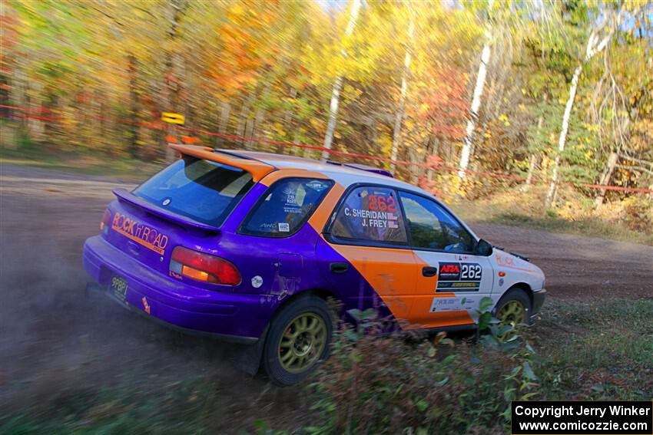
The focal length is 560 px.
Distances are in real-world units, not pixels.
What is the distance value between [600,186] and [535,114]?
8.36 m

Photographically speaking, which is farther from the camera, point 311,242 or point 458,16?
point 458,16

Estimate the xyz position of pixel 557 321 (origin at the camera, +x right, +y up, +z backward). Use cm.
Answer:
(290, -131, -702)

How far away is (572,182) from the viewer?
72.4 ft

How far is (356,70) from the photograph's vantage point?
19.9m

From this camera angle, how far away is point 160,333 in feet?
15.5

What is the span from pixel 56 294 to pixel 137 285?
1.69 meters

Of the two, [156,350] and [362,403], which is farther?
[156,350]

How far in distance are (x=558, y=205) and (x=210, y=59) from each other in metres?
13.5

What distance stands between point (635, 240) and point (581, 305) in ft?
34.5

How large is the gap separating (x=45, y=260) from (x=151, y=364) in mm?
2644

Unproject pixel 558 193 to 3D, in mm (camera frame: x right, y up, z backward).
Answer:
(8804, 902, -21188)

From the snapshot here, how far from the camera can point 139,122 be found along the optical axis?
1485 cm

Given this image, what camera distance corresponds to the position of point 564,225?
1772 cm

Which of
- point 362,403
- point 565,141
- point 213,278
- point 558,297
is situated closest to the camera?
point 362,403

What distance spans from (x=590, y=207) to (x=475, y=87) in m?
6.42

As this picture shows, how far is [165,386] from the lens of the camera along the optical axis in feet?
12.6

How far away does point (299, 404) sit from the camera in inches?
158

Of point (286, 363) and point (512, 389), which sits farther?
point (286, 363)

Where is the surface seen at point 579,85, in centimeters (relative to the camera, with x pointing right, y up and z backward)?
(1091, 570, -2411)

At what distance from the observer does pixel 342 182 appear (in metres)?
4.76

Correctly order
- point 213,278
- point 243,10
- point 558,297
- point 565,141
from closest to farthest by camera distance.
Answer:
point 213,278 → point 558,297 → point 243,10 → point 565,141

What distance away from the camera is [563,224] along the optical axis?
17.8 m
